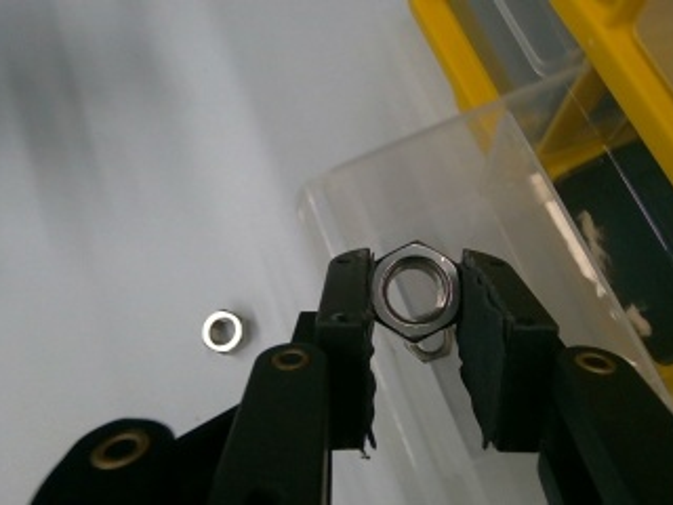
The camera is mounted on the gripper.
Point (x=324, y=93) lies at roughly 284 millimeters from the camera.
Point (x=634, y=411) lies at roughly 55 millimeters from the camera.
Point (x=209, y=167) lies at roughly 283 millimeters from the camera.
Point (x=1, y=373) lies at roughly 268 millimeters from the camera.
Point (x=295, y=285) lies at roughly 254 millimeters from the camera.
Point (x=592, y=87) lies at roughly 165 millimeters from the camera.
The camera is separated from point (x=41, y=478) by 249 millimeters.
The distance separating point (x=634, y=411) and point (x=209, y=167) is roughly 265 millimeters.
